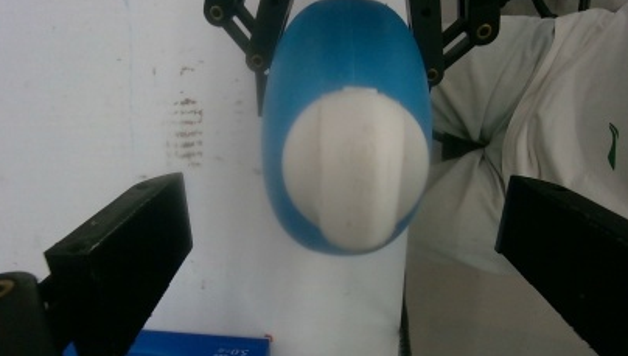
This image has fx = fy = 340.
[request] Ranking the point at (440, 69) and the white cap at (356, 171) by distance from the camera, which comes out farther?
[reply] The point at (440, 69).
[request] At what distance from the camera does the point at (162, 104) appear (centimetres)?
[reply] 35.3 cm.
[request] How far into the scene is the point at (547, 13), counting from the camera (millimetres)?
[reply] 863 mm.
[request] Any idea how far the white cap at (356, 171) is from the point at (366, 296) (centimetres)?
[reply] 33.3 cm.
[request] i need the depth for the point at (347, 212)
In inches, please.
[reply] 2.9 in.
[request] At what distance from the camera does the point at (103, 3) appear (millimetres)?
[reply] 343 mm.
